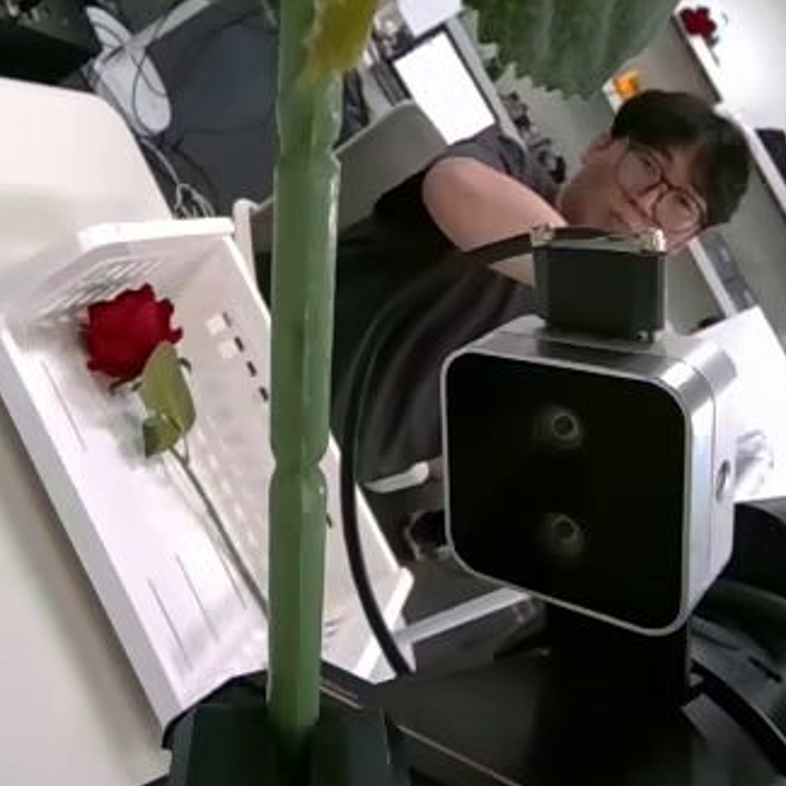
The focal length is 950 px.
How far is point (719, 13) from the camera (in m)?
4.833
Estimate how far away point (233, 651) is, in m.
0.737
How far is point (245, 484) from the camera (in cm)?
86.6
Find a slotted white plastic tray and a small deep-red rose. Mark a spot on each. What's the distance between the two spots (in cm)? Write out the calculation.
Slotted white plastic tray: pixel (165, 581), depth ≈ 70.8 cm
Small deep-red rose: pixel (124, 334), depth ≈ 72.5 cm
Gap in the image plane ≈ 18.6 cm
Depth gap = 72.5 - 70.8 = 1.7 cm
Straight-line distance = √(gap in the image plane² + depth gap²) = √(18.6² + 1.7²) = 18.7 cm
